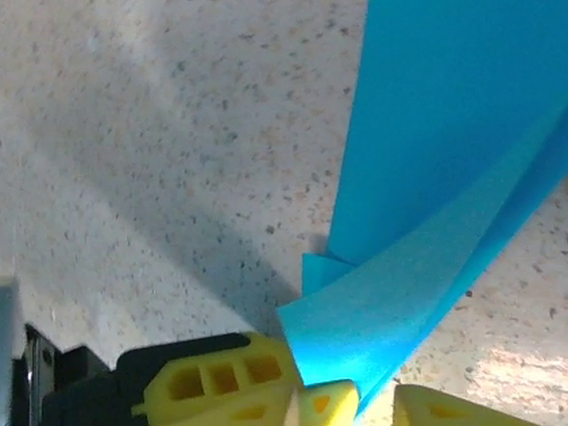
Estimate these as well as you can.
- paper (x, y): [498, 64]
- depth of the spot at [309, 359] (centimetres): 15.9
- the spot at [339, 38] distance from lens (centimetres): 15.3
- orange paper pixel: orange paper not visible
